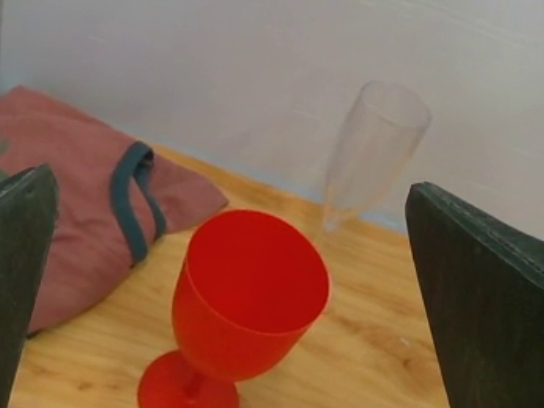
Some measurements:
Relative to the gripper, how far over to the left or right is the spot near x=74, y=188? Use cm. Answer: 13.9cm left
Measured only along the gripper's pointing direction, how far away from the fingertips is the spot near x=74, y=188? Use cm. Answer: about 20.3cm
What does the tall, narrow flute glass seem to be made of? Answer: Clear plastic or glass
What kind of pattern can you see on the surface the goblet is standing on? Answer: It has a wood grain pattern.
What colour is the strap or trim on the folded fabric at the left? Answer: The strap is dark teal.
